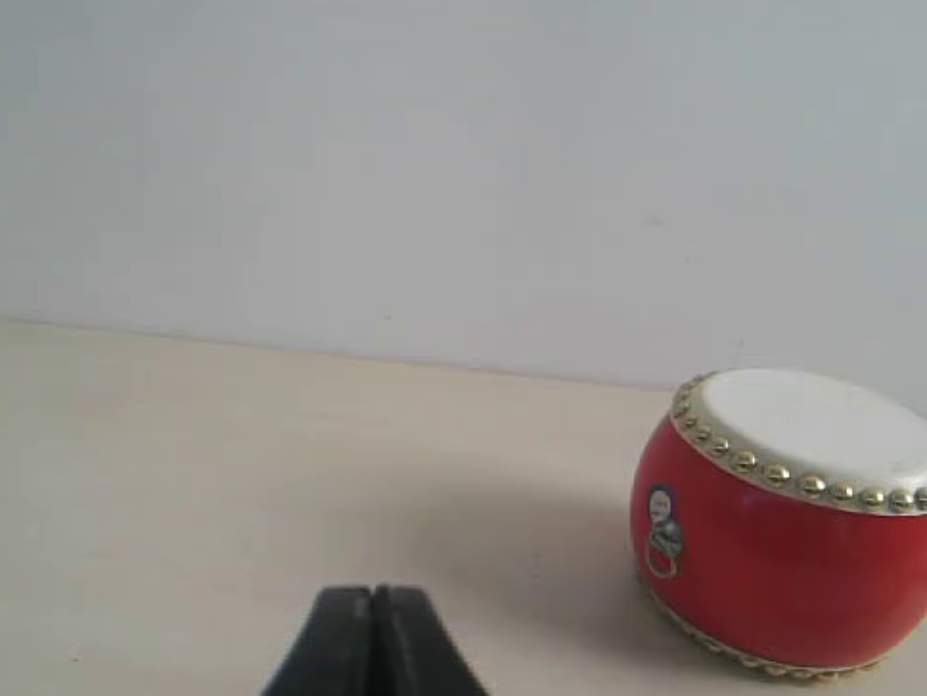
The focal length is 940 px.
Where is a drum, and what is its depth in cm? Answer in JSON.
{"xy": [797, 526], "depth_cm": 39.1}
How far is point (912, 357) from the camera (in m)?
0.690
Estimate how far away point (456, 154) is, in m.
0.643
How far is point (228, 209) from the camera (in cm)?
67.4
